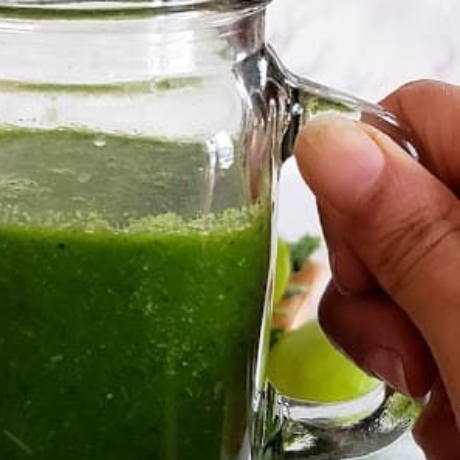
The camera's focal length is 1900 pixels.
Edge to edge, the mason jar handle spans 3.2 cm.
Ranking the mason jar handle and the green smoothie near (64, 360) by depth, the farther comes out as the mason jar handle.
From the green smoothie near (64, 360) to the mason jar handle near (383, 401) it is 9.0 cm.
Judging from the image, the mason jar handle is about 7.6 cm long.
